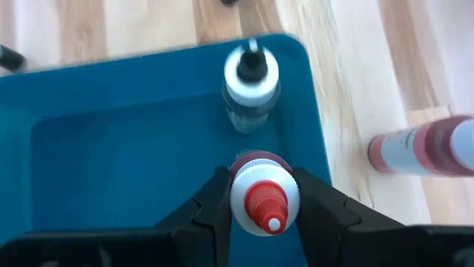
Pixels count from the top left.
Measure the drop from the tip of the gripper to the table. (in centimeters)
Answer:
10.0
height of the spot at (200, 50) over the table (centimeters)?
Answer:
6.3
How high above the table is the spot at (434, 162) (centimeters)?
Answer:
6.9
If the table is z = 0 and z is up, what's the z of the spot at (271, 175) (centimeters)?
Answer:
12.0
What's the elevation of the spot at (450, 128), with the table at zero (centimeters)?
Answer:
8.1
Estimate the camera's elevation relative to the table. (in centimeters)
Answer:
21.1
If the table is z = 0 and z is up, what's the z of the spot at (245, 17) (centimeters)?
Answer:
0.0
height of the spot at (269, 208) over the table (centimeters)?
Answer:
13.3
